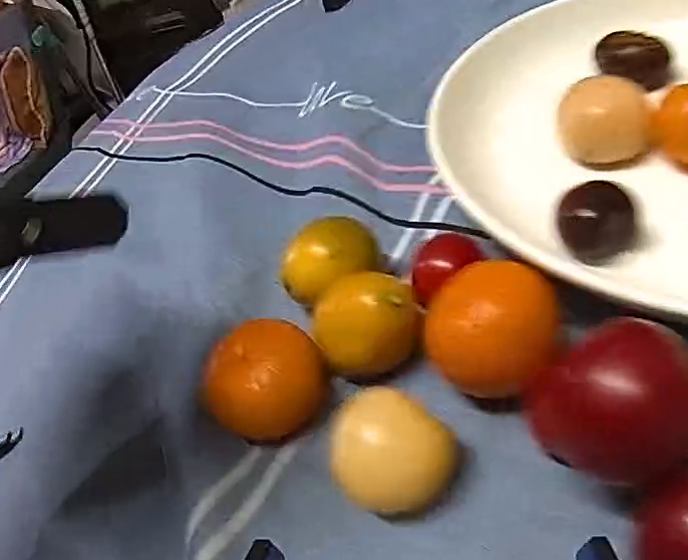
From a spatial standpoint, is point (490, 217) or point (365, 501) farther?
point (490, 217)

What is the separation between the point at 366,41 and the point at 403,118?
131 mm

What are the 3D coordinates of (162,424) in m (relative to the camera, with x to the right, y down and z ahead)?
(-0.079, 0.059, 0.252)

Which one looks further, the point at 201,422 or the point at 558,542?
the point at 201,422

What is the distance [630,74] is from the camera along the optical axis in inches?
10.70

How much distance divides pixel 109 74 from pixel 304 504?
201.6cm

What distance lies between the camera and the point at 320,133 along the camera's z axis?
35.5 cm

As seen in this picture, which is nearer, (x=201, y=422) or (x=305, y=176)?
(x=201, y=422)

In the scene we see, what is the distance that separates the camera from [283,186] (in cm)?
33.4

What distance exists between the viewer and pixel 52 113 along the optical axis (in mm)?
1818

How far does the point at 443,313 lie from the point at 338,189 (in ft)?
0.44

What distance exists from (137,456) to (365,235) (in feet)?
0.43

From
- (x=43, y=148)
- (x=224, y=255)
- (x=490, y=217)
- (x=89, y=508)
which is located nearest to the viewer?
(x=490, y=217)

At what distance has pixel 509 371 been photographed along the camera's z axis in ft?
0.59

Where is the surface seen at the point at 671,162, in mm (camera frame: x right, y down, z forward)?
(138, -56, 237)

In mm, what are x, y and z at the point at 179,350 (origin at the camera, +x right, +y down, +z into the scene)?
(-77, 31, 278)

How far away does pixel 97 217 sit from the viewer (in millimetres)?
184

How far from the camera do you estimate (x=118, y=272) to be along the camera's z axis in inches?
13.73

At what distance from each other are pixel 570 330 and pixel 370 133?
175 millimetres

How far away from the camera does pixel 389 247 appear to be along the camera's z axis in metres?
0.27

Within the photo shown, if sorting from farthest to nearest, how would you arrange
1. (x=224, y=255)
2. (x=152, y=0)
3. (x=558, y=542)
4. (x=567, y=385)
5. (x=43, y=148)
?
(x=43, y=148) > (x=152, y=0) > (x=224, y=255) > (x=558, y=542) > (x=567, y=385)

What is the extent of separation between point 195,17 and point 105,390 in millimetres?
1461

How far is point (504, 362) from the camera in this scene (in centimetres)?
17.9
